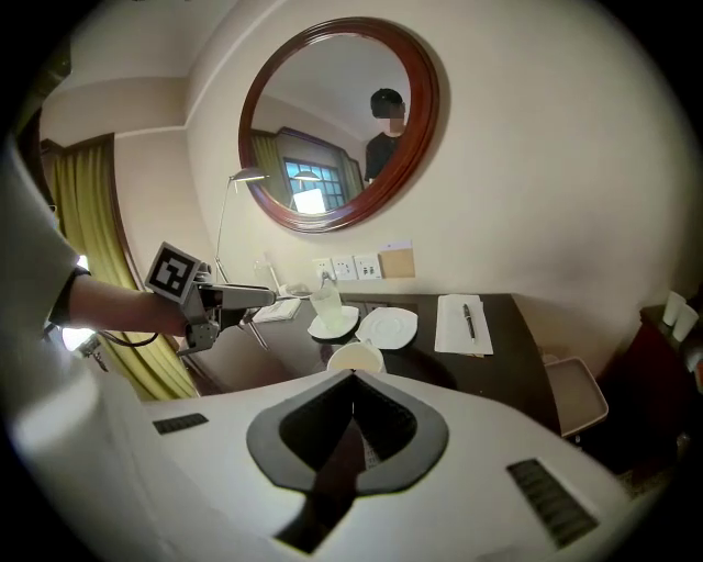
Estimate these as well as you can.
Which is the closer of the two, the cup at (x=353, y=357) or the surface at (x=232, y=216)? The cup at (x=353, y=357) is nearer.
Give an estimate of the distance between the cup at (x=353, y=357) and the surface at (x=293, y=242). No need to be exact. Roughly 56cm.
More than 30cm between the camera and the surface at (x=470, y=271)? Yes.
